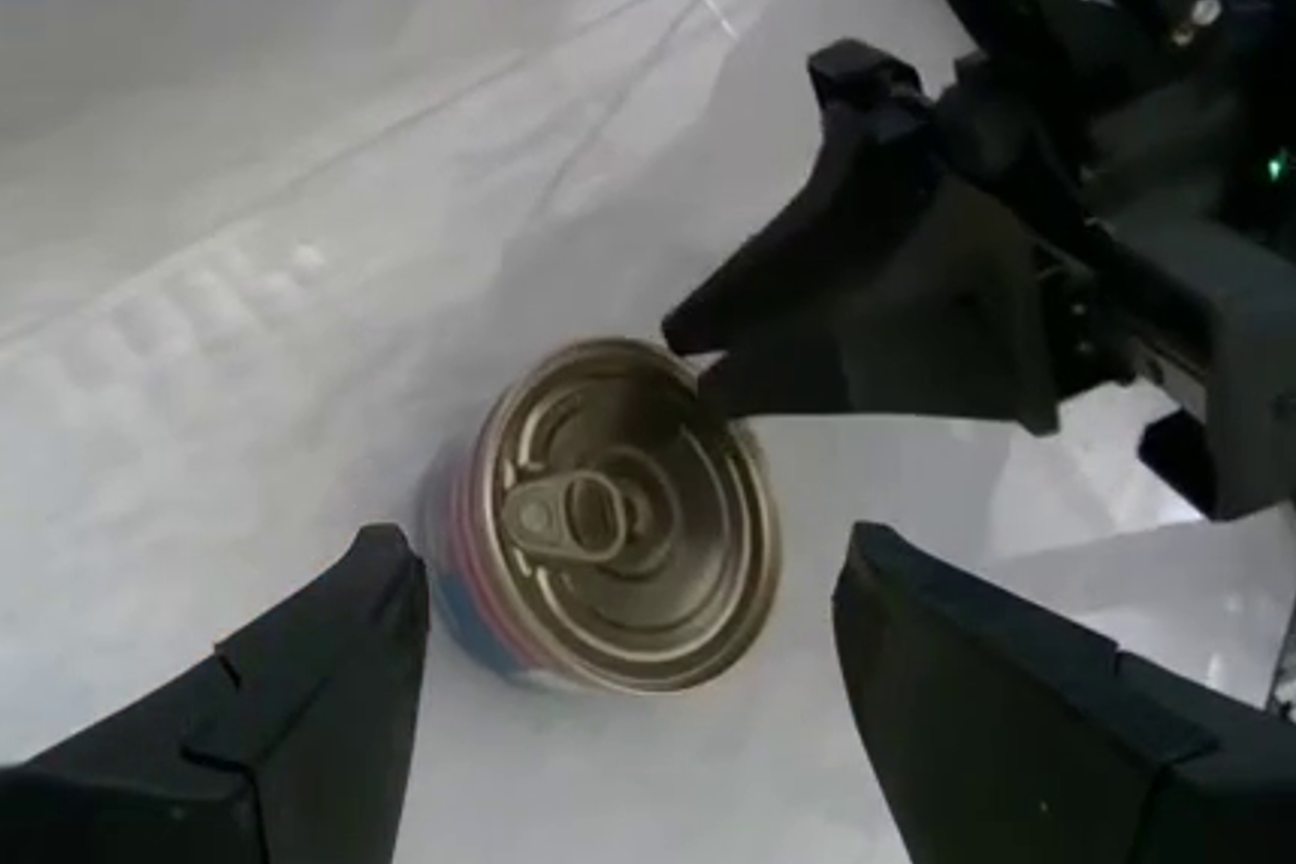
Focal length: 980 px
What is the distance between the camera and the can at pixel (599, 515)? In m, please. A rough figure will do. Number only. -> 0.23
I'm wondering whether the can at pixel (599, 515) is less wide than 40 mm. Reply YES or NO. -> NO.
